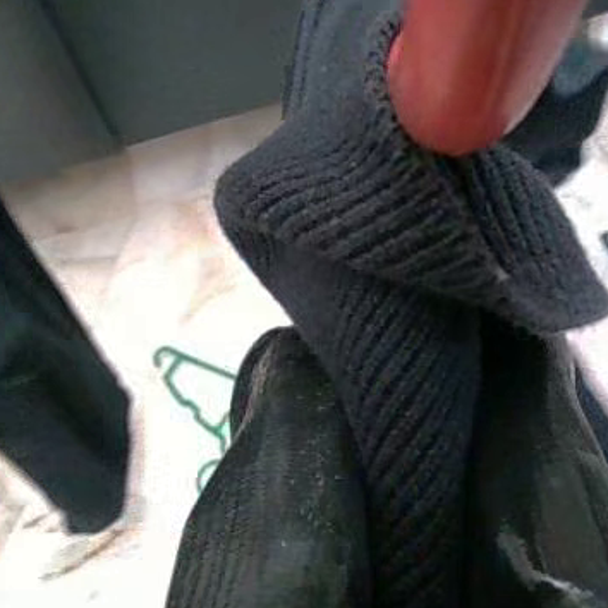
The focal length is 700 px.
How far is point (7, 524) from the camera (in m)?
0.845
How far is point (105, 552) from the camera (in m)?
0.806
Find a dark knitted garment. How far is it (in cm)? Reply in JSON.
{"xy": [387, 244], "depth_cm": 6.0}
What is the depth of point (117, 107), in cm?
86.2
